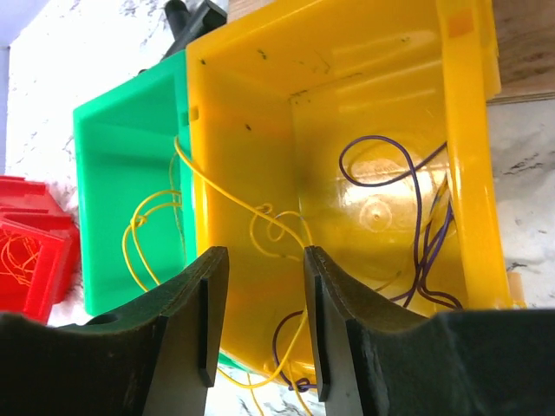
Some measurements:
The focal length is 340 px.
Give the depth of the spot at (201, 308) relative to the camera. Measure in m. Reply in plain English. 0.095 metres or so.
What depth does the camera see the spot at (425, 398) at in m? Reply in plain English. Estimated at 0.035 metres.
Tell me how far into the scene the spot at (391, 66) sits, measured from the camera. Measure in m. Reply in plain English. The depth is 0.178 metres.
What's the depth of the spot at (210, 168) in this frame in m? Reply in plain English. It's about 0.156 metres away.
